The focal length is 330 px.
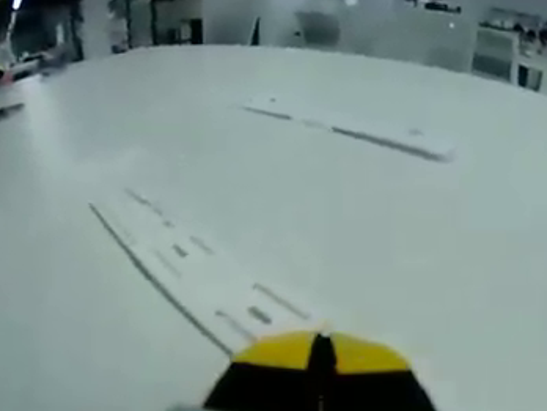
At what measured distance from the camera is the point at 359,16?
0.944 m

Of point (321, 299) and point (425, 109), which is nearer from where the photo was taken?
point (321, 299)

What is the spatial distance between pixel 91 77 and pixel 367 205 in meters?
0.890

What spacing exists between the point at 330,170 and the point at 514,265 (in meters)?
0.152

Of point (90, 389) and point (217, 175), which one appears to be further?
point (217, 175)

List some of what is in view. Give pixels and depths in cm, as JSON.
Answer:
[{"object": "long white strip", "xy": [195, 270], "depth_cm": 16.4}]

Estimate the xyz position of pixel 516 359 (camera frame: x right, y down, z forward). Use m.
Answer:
(0.098, 0.068, 0.100)

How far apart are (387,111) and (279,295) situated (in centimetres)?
31.8

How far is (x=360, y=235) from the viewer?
7.22 inches

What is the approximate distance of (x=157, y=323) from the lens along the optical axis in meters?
0.134

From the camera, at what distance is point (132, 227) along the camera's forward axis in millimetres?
195

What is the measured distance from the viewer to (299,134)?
0.325 m

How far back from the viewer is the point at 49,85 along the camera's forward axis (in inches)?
30.92

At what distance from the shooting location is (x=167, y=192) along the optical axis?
0.232 metres

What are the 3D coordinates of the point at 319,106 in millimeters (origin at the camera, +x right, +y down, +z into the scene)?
(58, -126, 406)

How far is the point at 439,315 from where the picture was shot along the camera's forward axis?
129 millimetres

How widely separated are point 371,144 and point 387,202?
10.6 cm

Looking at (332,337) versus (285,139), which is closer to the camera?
(332,337)
